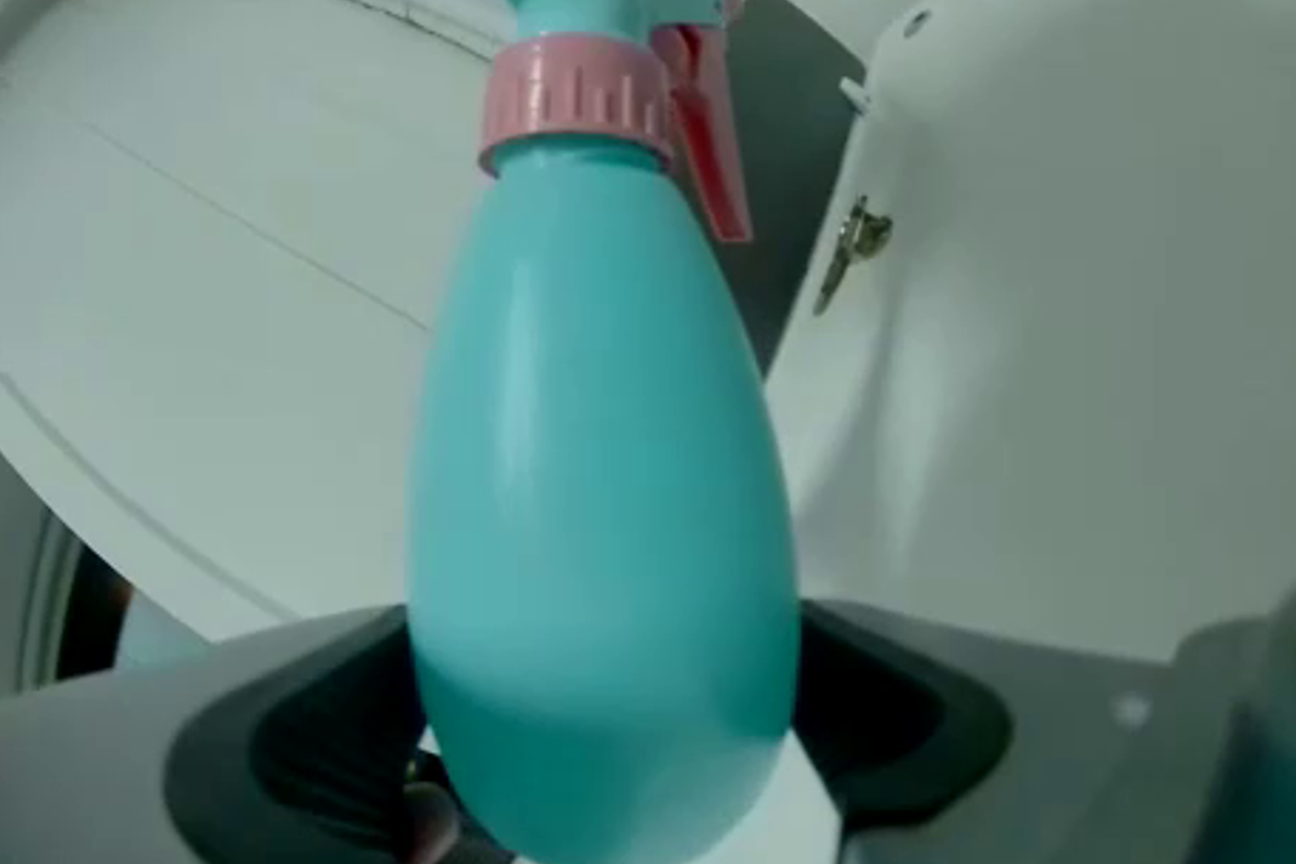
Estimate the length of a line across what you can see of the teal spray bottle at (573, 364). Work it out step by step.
Actual size ~ 6.1 cm
Edge pixels: (429, 369), (752, 359)
Size in the image = sqrt((752 - 429)**2 + (369 - 359)**2) = 323 px
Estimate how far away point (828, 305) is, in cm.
41.2
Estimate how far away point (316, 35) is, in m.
0.587
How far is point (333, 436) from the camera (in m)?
0.537
